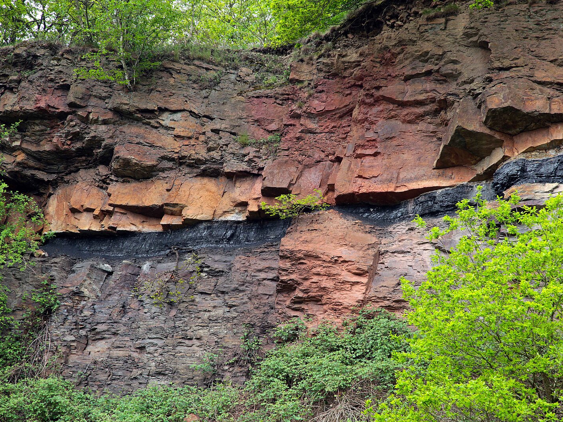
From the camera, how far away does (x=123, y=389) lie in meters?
9.66

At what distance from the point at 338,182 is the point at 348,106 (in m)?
2.28

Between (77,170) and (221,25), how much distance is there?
33.7 feet

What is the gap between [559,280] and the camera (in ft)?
17.0

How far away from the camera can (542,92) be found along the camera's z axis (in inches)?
360

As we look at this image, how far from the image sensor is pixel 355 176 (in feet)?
34.9

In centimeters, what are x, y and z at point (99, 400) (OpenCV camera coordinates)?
(-366, 381, 914)

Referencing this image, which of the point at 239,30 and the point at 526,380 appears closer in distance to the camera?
the point at 526,380

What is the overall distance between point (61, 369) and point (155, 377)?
2214mm

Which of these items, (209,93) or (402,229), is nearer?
(402,229)

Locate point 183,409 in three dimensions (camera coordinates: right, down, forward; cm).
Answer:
(-181, 365, 835)

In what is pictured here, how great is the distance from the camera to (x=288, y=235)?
10.7 m

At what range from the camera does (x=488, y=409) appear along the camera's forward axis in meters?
4.64

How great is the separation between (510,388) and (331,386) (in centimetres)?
322

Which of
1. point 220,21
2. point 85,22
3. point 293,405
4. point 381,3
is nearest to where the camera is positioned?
point 293,405

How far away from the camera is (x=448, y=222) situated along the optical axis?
9.55 meters

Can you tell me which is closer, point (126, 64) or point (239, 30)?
point (126, 64)

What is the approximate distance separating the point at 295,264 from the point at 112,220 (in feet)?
17.6

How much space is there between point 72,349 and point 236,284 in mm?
4006

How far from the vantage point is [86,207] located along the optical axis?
12.5 meters

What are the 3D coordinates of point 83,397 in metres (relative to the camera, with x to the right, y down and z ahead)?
(-4.07, 3.83, 9.35)

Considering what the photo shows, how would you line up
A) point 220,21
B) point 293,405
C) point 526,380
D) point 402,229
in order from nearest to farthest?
point 526,380, point 293,405, point 402,229, point 220,21

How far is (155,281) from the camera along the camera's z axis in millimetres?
11121
